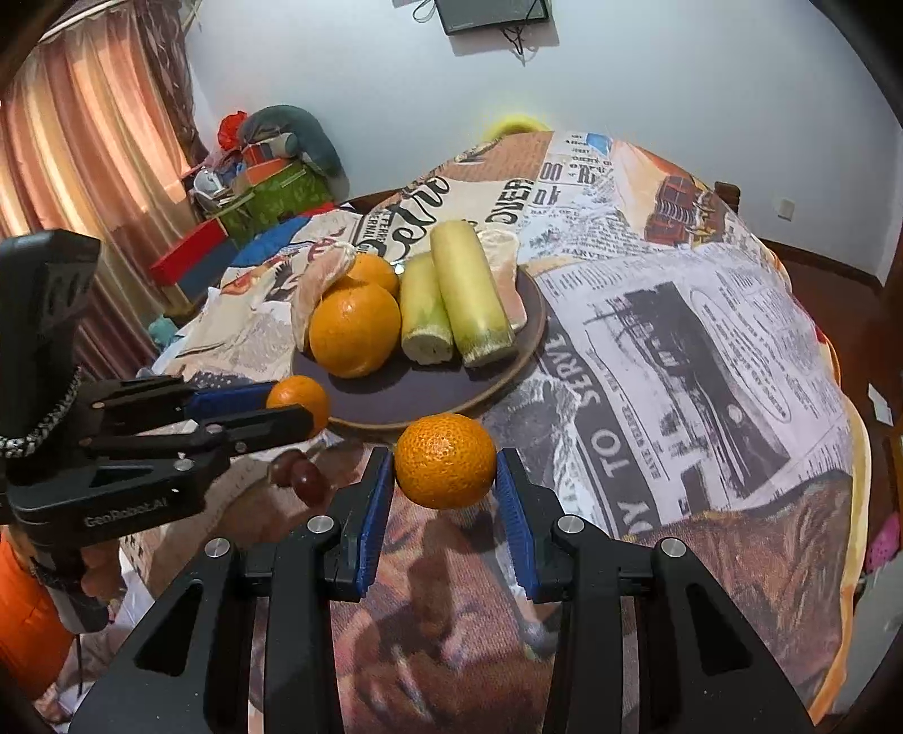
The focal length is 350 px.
toward the peeled pomelo segment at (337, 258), the camera-relative depth direction for the large orange at (443, 454): farther
The position of the dark round plate at (402, 390), relative to the large orange at (443, 454) in the camera's left/right, up/down and forward/back directions, is 0.03 m left, 0.01 m up and 0.12 m forward.
Toward the dark round plate at (402, 390), the peeled pomelo segment must move in the image in this vertical direction: down.
